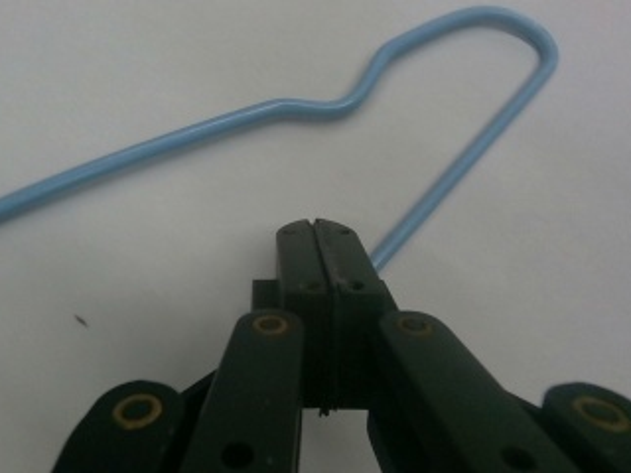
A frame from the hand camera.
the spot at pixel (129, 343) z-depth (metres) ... 0.10
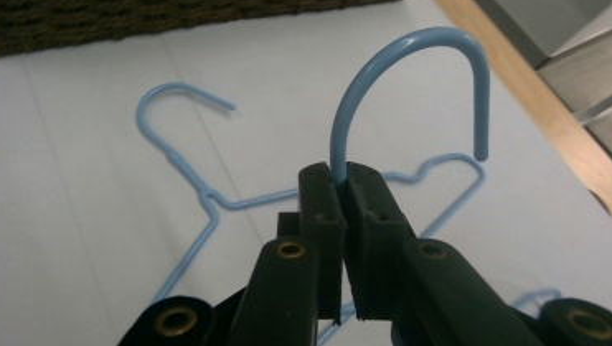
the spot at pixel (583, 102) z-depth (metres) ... 1.55
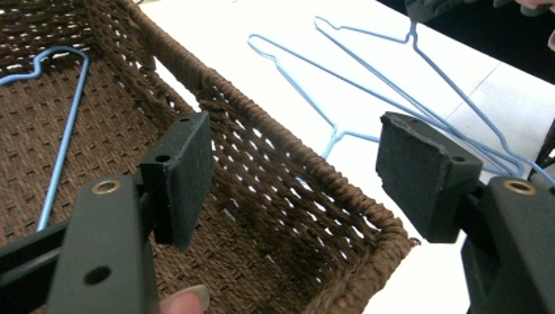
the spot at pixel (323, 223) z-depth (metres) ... 0.15
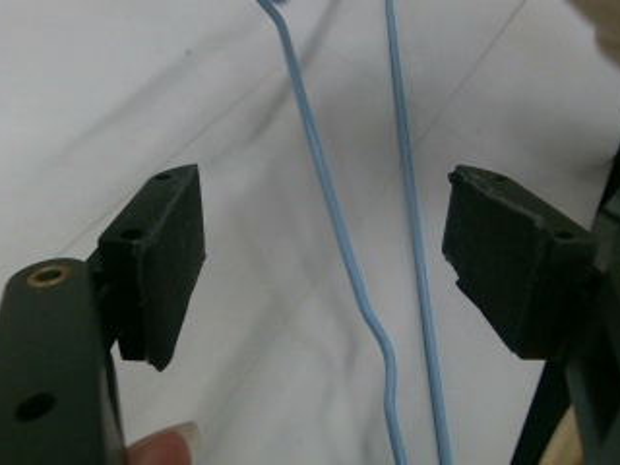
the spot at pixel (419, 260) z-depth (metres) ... 0.21
